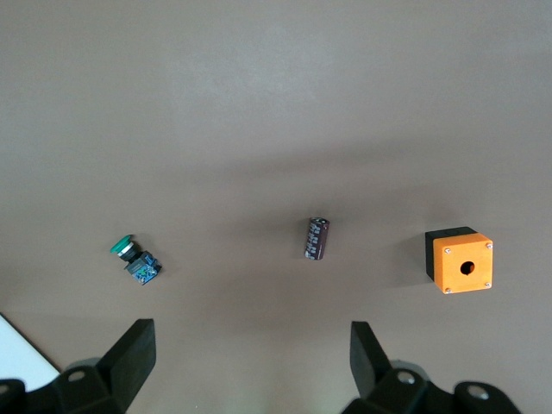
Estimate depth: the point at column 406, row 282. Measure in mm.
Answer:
562 millimeters
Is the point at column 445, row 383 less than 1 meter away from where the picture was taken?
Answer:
yes
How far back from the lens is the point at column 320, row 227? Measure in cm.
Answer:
50.8 centimeters
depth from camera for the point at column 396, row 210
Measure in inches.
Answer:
20.8 inches
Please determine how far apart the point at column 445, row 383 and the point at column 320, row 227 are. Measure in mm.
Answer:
406 millimeters
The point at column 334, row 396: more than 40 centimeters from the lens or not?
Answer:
yes
